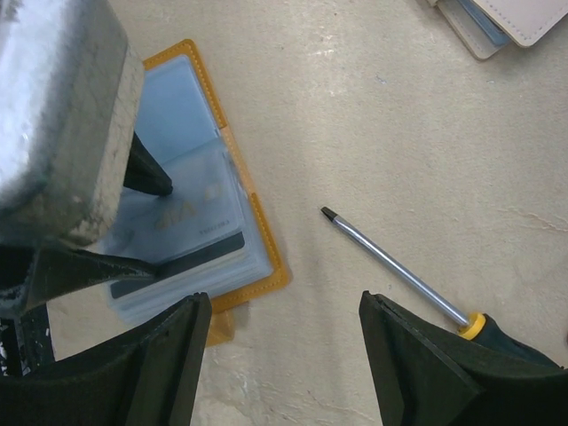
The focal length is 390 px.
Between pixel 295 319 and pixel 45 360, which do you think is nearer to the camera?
pixel 295 319

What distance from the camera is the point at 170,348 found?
0.335 ft

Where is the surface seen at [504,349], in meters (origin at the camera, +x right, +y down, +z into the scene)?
(0.112, 0.069, 0.191)

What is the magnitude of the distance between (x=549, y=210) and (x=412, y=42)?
0.119 m

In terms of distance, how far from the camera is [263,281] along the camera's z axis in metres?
0.228

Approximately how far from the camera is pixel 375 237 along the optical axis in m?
0.220

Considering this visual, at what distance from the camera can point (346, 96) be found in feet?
0.728

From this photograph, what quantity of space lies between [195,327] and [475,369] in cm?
8.8

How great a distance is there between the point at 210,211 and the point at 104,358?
140 millimetres

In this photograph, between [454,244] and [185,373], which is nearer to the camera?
[185,373]

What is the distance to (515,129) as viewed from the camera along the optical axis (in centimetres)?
20.6

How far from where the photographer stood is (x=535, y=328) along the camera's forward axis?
20.5 cm

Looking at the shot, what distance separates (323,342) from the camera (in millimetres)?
226

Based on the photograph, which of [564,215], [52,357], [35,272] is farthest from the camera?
[52,357]

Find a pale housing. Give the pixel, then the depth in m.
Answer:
[4,98], 0.048 m

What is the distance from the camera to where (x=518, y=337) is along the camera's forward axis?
0.207m

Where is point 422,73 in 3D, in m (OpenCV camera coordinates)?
(0.077, -0.078, 0.214)

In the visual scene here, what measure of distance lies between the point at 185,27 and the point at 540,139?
216 millimetres
